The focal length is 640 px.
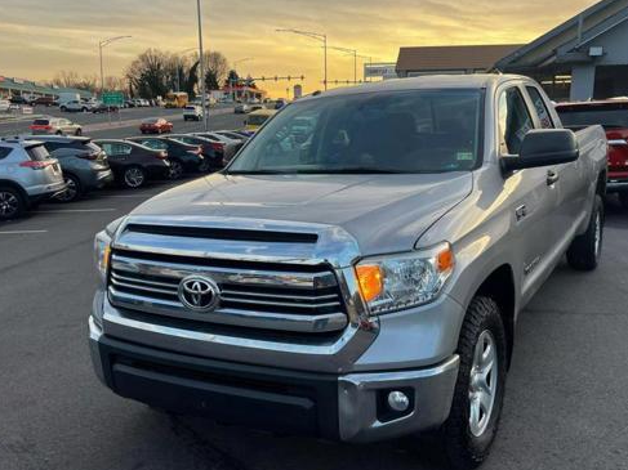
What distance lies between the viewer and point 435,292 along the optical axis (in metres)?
2.61

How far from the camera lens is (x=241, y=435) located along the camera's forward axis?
11.9 ft

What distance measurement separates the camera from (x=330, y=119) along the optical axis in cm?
427

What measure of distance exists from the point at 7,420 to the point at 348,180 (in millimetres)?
2576

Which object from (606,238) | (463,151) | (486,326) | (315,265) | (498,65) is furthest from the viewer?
(498,65)

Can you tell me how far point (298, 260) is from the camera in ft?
8.36

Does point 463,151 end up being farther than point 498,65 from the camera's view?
No

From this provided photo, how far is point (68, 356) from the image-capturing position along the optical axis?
4980 mm

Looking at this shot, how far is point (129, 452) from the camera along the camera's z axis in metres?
3.48

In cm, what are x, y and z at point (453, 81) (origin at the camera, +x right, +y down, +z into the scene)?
(94, -104, 432)

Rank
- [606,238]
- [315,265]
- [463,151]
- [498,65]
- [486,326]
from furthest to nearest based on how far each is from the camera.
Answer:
[498,65]
[606,238]
[463,151]
[486,326]
[315,265]

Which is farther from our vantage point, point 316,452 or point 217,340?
point 316,452

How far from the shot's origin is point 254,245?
2.63m

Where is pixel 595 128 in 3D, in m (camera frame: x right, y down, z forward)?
(3.17, -1.21, 7.20)

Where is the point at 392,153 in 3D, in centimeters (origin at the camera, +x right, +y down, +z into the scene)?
(47, -48, 380)

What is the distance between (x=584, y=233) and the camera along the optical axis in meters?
6.53

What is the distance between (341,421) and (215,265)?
82cm

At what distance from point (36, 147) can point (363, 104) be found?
11479 mm

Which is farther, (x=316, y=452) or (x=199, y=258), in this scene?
(x=316, y=452)

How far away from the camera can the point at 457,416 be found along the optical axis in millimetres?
2865

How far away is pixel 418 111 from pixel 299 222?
5.60 ft

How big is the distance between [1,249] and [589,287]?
841cm

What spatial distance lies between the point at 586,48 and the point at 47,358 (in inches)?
733
